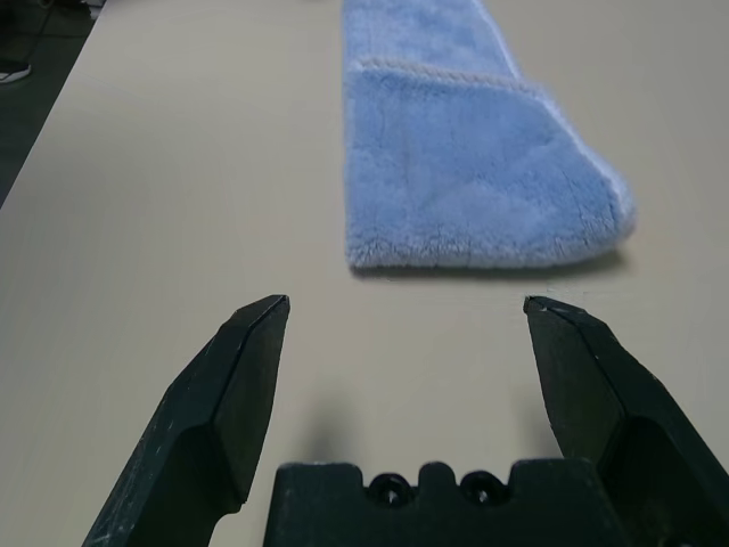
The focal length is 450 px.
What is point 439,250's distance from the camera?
0.189 m

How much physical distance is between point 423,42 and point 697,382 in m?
0.253

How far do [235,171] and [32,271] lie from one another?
101 millimetres

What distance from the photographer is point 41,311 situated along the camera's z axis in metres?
0.177

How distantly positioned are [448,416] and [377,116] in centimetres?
16.4

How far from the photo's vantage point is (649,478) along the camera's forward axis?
7.6 cm

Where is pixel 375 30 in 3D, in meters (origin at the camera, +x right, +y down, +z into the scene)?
(0.013, -0.170, 0.311)

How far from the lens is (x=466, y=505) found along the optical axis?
0.197 ft

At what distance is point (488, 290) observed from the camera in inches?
7.47

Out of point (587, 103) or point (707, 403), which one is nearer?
point (707, 403)

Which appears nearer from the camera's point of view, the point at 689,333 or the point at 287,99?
the point at 689,333

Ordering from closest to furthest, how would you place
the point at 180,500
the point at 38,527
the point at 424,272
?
the point at 180,500, the point at 38,527, the point at 424,272

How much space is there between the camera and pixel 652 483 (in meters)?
0.075

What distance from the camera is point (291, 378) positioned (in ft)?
0.534

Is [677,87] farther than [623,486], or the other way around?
[677,87]

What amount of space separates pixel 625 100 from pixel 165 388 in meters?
0.314

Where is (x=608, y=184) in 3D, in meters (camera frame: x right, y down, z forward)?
(0.115, -0.041, 0.202)

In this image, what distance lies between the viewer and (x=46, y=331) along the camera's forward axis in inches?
6.75

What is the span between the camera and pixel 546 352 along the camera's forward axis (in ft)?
0.363

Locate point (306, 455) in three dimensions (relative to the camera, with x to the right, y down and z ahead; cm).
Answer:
(-1.6, 5.9, 14.6)

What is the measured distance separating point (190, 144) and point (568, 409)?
0.742 feet

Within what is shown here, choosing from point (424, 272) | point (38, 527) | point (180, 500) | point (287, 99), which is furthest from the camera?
point (287, 99)

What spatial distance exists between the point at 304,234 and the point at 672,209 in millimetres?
185
